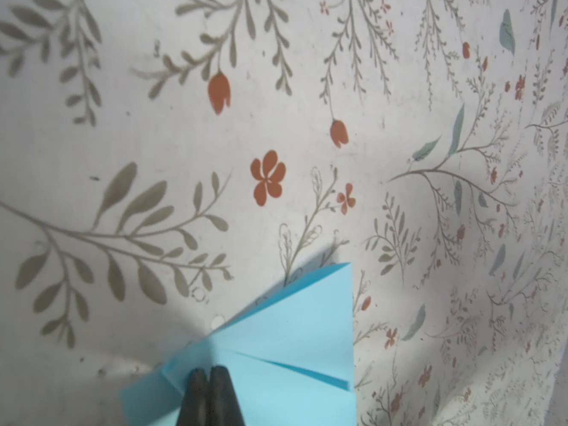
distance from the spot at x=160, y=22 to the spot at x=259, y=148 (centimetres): 4.4
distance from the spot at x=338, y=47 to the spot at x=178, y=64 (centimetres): 6.7
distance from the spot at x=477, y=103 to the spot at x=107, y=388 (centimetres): 23.8
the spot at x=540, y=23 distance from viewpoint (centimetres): 25.9
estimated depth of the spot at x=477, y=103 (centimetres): 20.9
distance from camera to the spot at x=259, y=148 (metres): 0.097
